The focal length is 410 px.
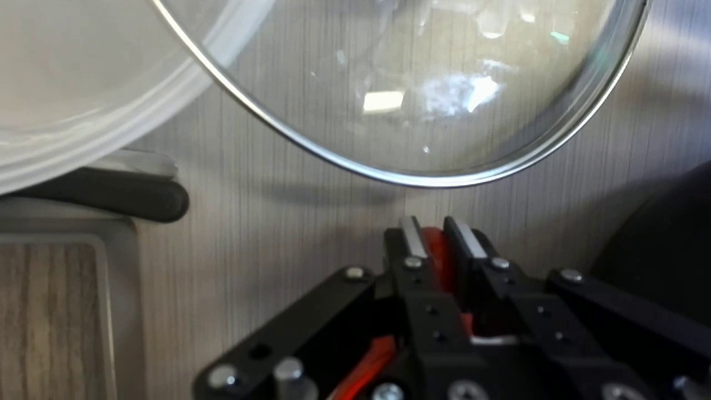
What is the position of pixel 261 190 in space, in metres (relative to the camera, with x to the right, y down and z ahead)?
(-0.047, -0.005, 0.203)

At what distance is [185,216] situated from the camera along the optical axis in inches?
7.96

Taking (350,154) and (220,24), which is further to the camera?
(350,154)

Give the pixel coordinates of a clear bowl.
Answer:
(111, 74)

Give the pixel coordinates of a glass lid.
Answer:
(410, 177)

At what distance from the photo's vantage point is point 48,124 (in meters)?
0.187

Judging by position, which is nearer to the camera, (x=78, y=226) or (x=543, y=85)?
(x=78, y=226)

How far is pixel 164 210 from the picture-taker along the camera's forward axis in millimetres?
189

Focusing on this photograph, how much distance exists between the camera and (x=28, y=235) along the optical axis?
0.178m

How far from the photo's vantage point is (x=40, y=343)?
20.4 centimetres

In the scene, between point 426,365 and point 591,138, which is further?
point 591,138

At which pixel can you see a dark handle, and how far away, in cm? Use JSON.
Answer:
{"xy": [139, 195], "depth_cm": 18.5}

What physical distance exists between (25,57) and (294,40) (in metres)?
0.122

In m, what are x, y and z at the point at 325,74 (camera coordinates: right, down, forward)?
(-0.014, -0.061, 0.198)

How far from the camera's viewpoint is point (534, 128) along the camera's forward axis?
21.0cm

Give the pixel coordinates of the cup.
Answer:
(438, 253)

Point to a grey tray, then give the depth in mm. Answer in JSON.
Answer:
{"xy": [124, 300], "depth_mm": 192}

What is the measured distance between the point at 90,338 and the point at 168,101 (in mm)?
142

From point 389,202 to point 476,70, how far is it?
0.079 m

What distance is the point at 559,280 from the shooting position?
12.0 cm

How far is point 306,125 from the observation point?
0.200 metres

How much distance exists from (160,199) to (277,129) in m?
0.092
